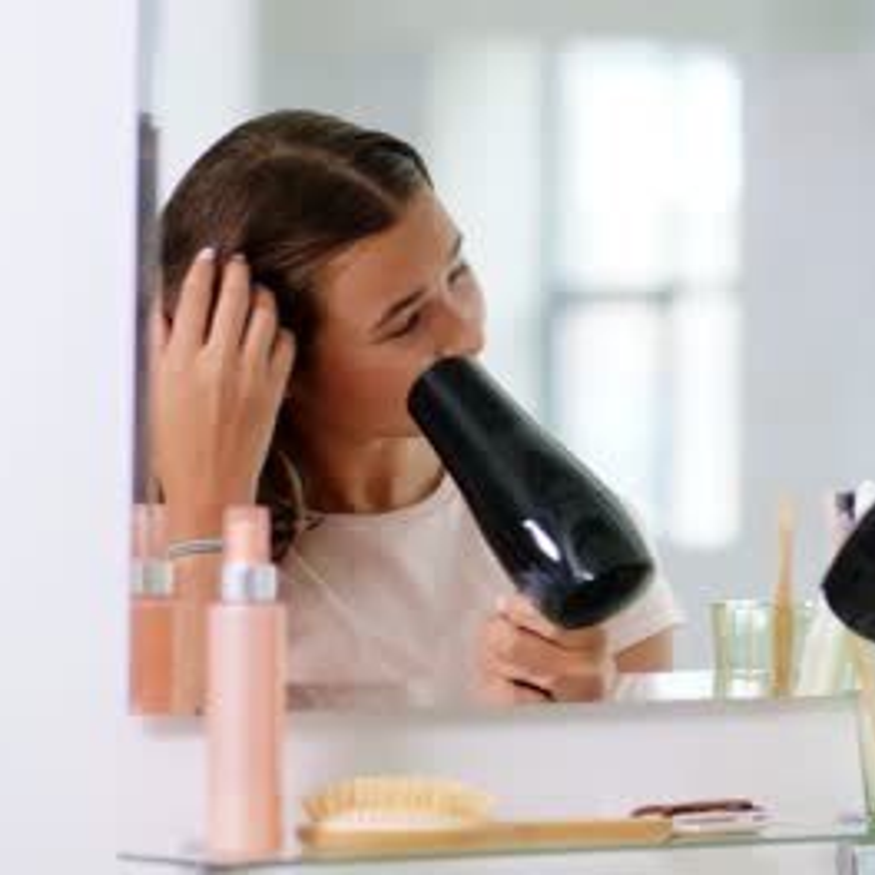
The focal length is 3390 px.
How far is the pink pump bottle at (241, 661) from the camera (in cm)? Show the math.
Opposite edges: (245, 506), (245, 860)
Physical size ≈ 19.0 cm
Apparent size = 860 − 506 = 354 px
Distance from the camera = focal length × physical size / apparent size = 3390 × 19.0 / 354 = 181.9 cm
